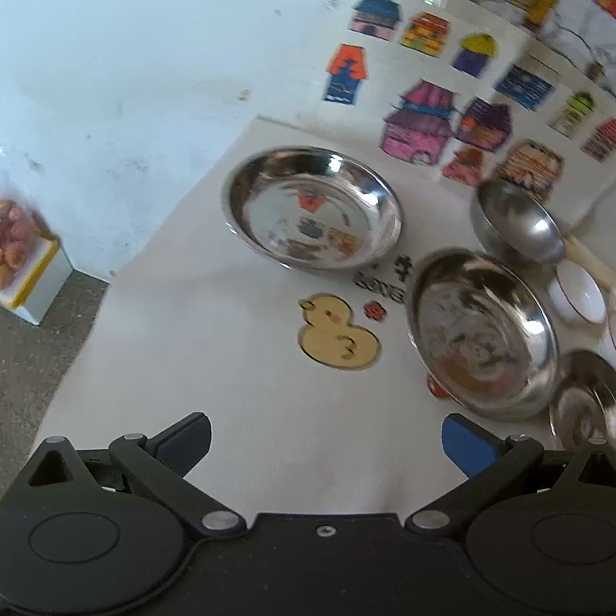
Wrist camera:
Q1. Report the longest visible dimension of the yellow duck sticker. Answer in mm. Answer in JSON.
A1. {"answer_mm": 74}

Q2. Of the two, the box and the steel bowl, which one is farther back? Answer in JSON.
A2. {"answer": "box"}

